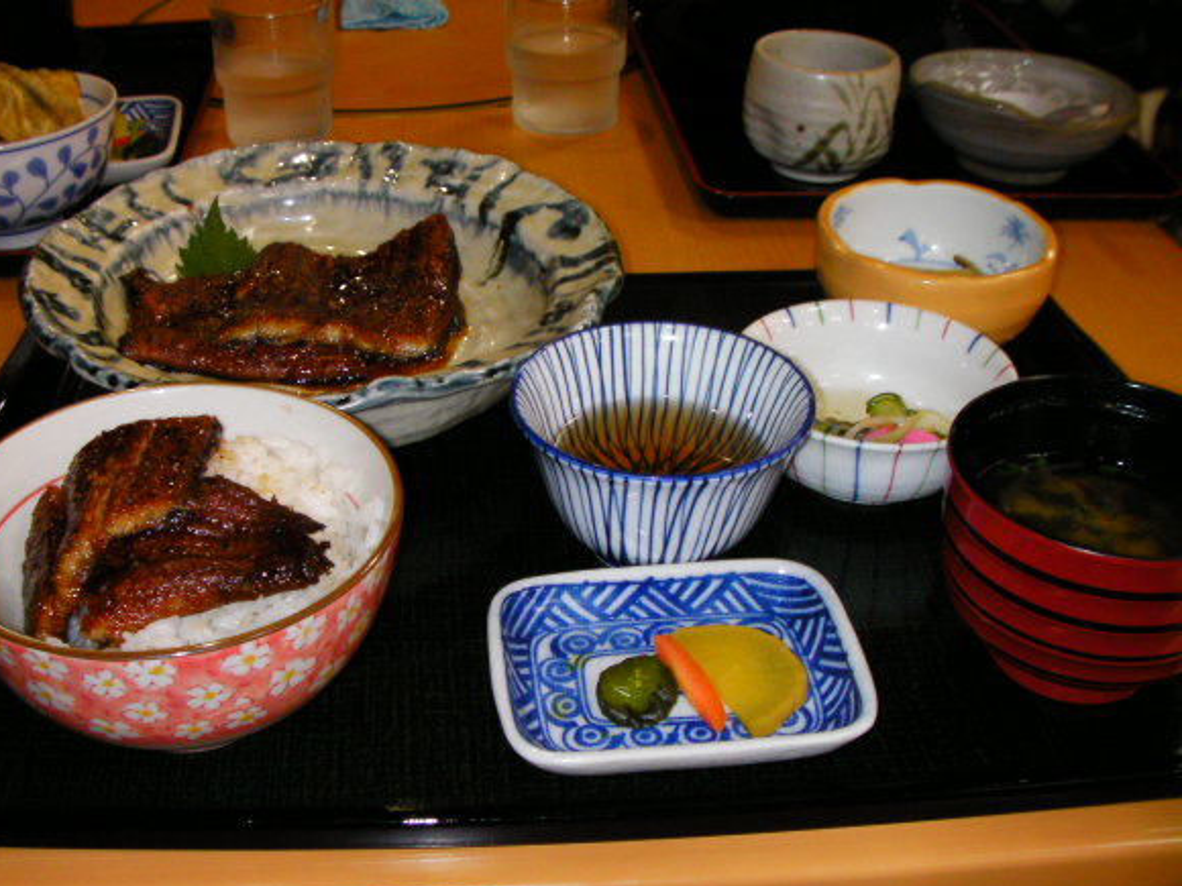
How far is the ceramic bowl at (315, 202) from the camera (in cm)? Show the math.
Opposite edges: (53, 227), (588, 326)
True size ≈ 23.5 cm
Size in pixels = √((588 − 53)² + (326 − 227)²) = 544 px
Focal length ≈ 1430 px
Distance from the camera = focal length × true size / size in pixels = 1430 × 23.5 / 544 = 61.8 cm
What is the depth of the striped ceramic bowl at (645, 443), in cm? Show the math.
Opposite edges: (512, 415), (814, 415)
True size ≈ 11.4 cm
Size in pixels = 814 − 512 = 302 px
Distance from the camera = focal length × true size / size in pixels = 1430 × 11.4 / 302 = 54.0 cm
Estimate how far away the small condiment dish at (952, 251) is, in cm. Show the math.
Opposite edges: (816, 217), (1054, 283)
True size ≈ 11.6 cm
Size in pixels = √((1054 − 816)² + (283 − 217)²) = 247 px
Distance from the camera = focal length × true size / size in pixels = 1430 × 11.6 / 247 = 67.2 cm
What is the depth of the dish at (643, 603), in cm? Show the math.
Opposite edges: (490, 688), (868, 660)
True size ≈ 12.5 cm
Size in pixels = √((868 − 490)² + (688 − 660)²) = 379 px
Distance from the camera = focal length × true size / size in pixels = 1430 × 12.5 / 379 = 47.2 cm
